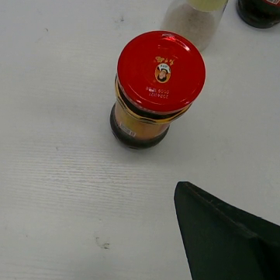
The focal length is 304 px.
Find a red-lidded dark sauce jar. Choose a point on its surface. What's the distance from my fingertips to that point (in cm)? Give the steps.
Where the fingertips would meet: at (84, 187), depth ≈ 14.9 cm
Red-lidded dark sauce jar: at (160, 72), depth ≈ 21.6 cm
Ahead = object depth - fingertip depth = 21.6 - 14.9 = 6.7 cm
Right of the fingertips ≈ 5.1 cm
Down from the fingertips ≈ -7.4 cm
Distance = √(ahead² + right² + down²) = √(6.7² + 5.1² + (-7.4)²) = 11.2 cm
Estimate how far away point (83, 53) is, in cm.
36.8
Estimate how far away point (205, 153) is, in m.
0.342
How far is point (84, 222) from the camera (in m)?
0.325
